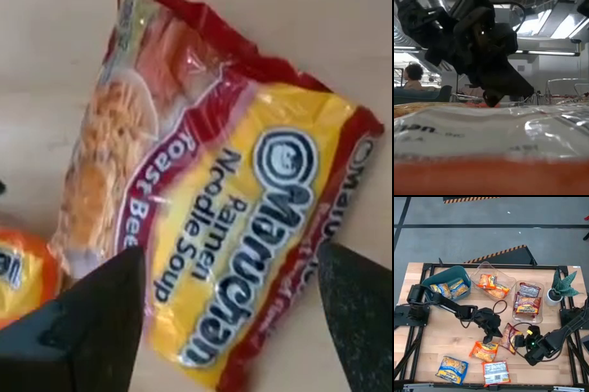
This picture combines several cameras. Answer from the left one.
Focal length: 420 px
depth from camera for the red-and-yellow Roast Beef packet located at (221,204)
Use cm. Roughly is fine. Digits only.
15
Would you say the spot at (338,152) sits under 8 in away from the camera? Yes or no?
yes
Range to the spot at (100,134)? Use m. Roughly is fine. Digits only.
0.18
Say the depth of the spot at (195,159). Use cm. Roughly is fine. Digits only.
15
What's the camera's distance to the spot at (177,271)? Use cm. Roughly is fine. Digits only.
15
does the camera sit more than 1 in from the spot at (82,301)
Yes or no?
yes
